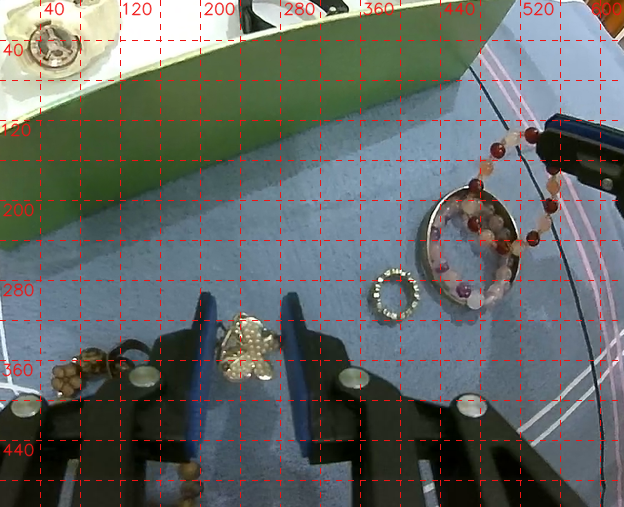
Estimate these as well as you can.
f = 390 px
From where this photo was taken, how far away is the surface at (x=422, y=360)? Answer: 16.3 cm
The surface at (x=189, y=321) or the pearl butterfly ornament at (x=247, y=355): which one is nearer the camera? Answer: the pearl butterfly ornament at (x=247, y=355)
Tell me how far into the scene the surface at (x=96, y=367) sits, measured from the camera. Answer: 12.4 cm
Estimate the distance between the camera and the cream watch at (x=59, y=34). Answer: 13.0 cm
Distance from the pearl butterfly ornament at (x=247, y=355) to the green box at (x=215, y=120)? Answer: 8.2 cm
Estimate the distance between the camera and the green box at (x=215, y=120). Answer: 13.1 cm
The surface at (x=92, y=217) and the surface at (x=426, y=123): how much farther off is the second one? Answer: 5.5 cm
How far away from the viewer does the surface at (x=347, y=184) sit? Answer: 17.7 cm
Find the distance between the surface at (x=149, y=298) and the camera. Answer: 14.3 cm
